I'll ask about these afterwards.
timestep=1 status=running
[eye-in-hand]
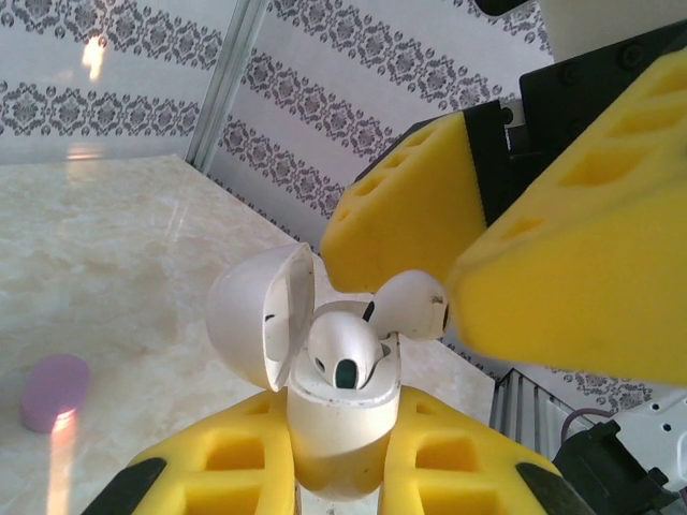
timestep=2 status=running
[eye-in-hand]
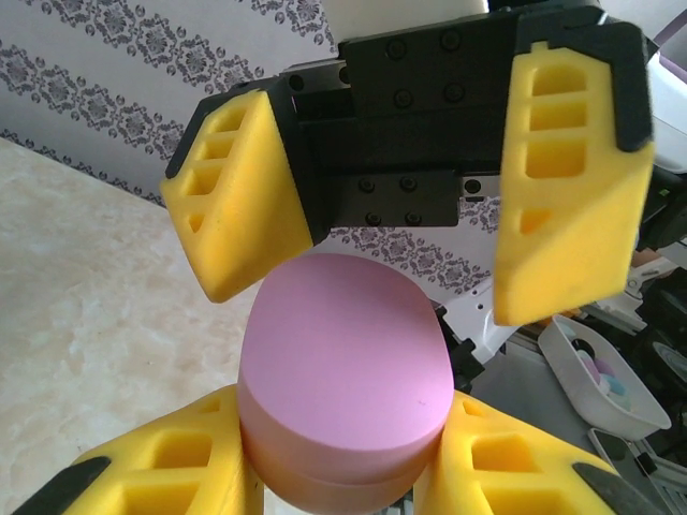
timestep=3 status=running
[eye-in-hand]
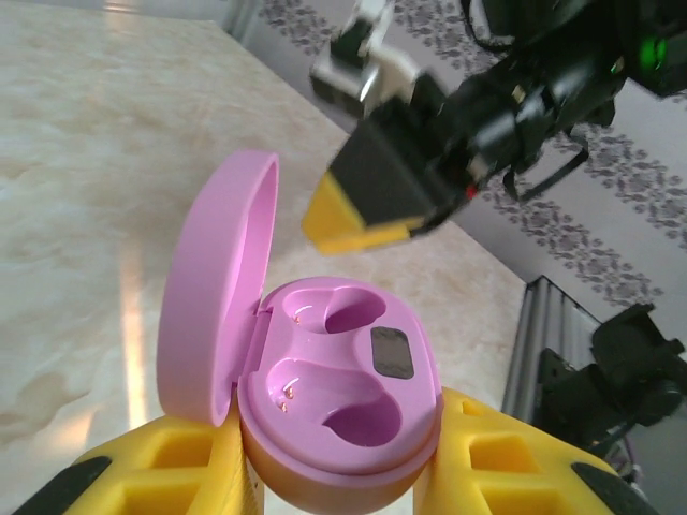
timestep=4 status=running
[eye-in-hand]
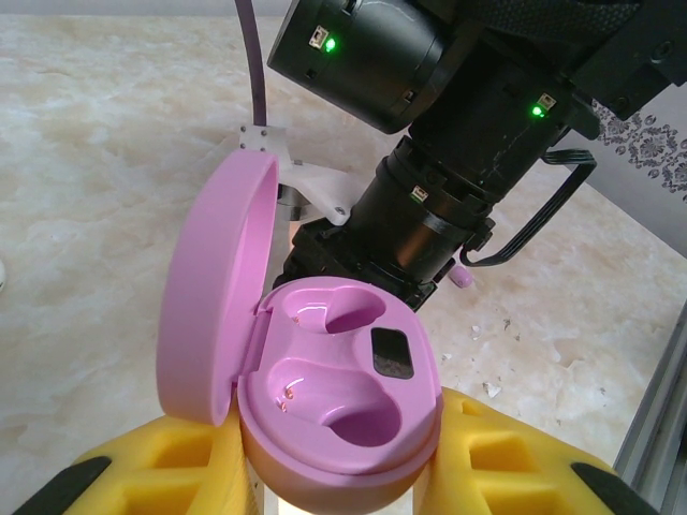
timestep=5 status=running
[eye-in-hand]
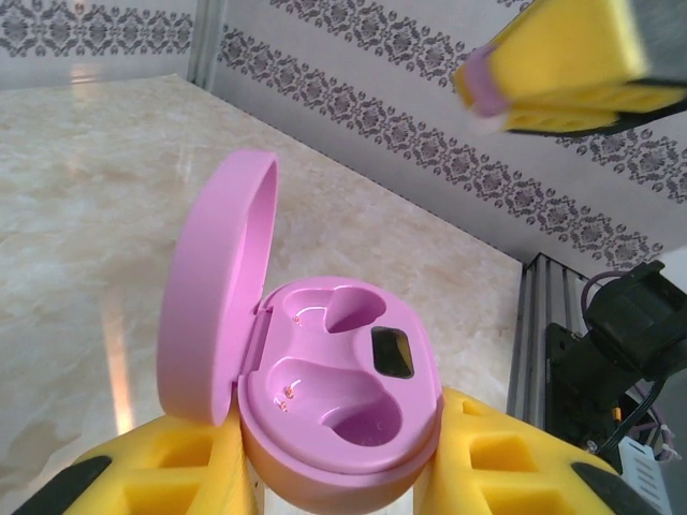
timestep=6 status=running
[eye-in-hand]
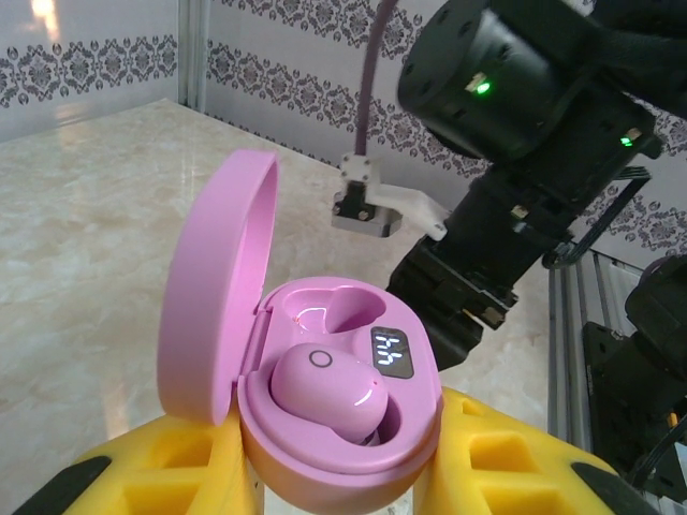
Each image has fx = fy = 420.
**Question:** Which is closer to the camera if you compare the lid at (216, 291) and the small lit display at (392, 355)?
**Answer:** the lid

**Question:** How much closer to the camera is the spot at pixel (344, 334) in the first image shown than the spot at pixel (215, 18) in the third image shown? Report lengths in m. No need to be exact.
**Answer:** 0.68 m

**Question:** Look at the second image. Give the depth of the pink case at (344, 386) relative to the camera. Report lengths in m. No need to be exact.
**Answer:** about 0.07 m

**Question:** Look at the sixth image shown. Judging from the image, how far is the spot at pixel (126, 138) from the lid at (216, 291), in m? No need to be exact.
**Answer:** about 0.66 m

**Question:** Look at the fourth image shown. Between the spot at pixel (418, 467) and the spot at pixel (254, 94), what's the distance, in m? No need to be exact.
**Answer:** about 0.20 m

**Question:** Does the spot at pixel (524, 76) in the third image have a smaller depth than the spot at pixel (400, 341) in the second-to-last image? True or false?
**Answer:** false

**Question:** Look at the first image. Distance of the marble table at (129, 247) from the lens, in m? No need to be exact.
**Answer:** about 0.53 m

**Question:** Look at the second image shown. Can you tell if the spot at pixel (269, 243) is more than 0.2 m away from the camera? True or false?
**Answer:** false

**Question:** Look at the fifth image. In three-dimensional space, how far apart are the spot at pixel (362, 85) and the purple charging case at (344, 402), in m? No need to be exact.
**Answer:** about 0.73 m

